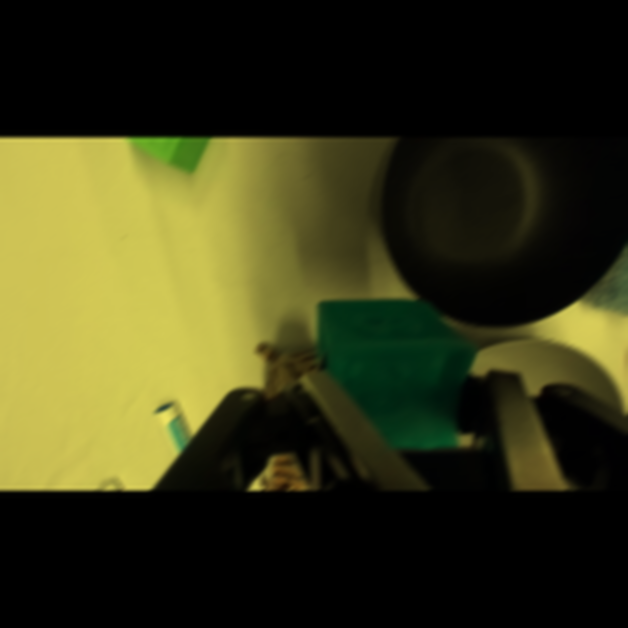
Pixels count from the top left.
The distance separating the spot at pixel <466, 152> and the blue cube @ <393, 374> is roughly 233 mm.
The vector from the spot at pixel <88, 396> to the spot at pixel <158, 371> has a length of 72 mm.
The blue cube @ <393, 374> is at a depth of 123 mm.
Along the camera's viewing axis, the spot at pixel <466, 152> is 272 mm out.
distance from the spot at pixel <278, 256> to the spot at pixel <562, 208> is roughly 231 mm
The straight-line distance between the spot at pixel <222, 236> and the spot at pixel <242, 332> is 84 mm.
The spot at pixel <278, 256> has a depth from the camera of 290 mm.
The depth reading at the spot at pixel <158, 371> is 312 mm.
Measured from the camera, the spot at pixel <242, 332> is 305 mm away.
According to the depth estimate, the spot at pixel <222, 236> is 286 mm from the camera.
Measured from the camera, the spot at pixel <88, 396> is 316 mm away.
